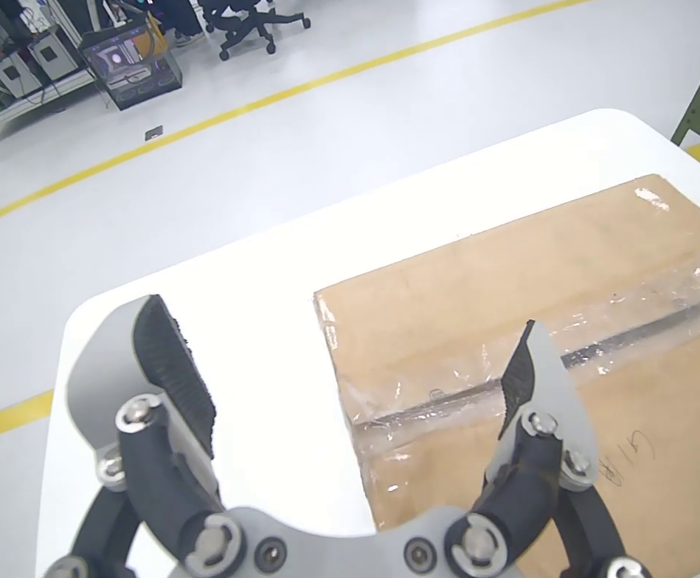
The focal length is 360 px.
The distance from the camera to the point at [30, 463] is 42.5 inches.
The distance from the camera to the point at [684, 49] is 66.3 inches.
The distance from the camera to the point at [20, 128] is 100.0 inches.
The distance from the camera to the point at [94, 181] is 75.2 inches.
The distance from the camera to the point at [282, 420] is 15.7 inches.
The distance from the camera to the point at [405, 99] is 71.3 inches.
